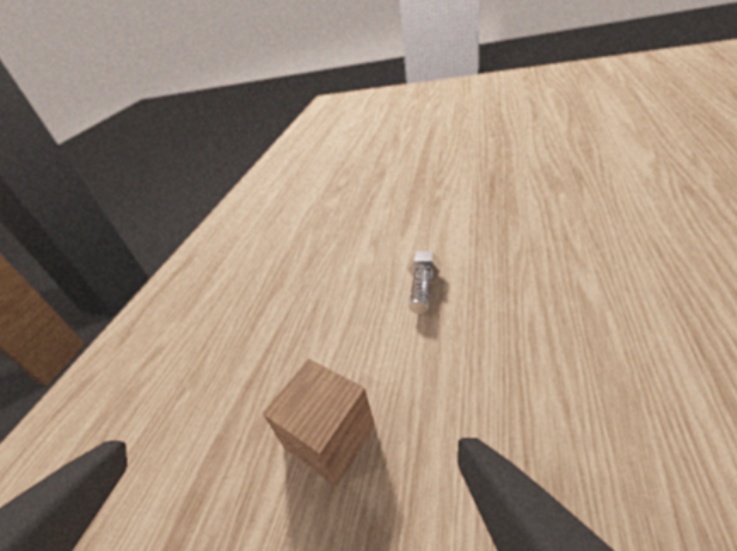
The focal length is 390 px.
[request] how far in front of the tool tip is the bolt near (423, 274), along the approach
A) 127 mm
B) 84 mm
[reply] A
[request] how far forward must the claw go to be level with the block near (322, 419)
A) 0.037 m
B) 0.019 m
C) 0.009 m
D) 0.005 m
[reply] A
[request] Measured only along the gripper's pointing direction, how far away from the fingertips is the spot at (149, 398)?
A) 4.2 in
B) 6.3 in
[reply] A
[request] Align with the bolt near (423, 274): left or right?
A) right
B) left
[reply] A
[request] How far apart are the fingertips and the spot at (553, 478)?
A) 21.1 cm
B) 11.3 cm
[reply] B
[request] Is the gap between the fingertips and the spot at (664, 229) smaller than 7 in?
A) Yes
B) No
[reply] B
